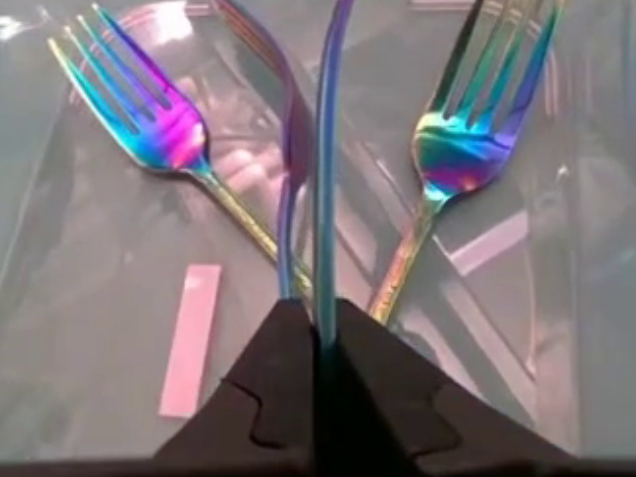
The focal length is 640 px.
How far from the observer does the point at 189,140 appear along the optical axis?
16.7 cm

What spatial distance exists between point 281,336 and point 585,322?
87 mm

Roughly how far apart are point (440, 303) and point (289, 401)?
0.287 ft

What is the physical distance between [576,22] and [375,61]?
54mm

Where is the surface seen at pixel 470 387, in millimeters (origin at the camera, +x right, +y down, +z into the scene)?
(33, 33, 143)

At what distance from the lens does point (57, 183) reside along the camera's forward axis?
0.599 feet

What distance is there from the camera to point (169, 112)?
16.8cm

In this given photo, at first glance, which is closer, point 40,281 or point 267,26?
point 40,281

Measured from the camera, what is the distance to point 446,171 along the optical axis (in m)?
0.158

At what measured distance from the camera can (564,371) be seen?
144 mm

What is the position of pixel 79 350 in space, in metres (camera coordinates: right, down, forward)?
(-0.062, 0.029, 0.160)

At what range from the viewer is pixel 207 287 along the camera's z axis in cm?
16.2

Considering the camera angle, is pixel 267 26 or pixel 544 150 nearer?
pixel 544 150

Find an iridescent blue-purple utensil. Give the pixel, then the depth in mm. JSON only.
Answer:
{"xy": [328, 101], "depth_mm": 179}

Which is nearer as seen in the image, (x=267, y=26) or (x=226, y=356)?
(x=226, y=356)

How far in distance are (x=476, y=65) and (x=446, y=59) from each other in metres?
0.014

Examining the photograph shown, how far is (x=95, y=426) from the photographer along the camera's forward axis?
15.2cm

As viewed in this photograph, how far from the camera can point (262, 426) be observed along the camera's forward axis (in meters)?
0.064
